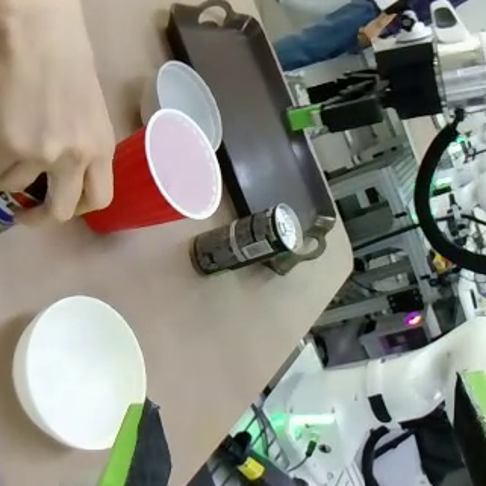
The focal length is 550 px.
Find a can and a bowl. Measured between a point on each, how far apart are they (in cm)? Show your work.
Can: at (271, 232), depth ≈ 57.1 cm
Bowl: at (79, 365), depth ≈ 39.6 cm
Offset across the image ≈ 17.7 cm
Depth offset = 57.1 − 39.6 = 17.5 cm
Straight-line distance = √(offset across the image² + depth offset²) = √(17.7² + 17.5²) = 24.9 cm
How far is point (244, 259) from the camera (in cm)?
58.8
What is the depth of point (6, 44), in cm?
27.1
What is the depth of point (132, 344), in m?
0.43
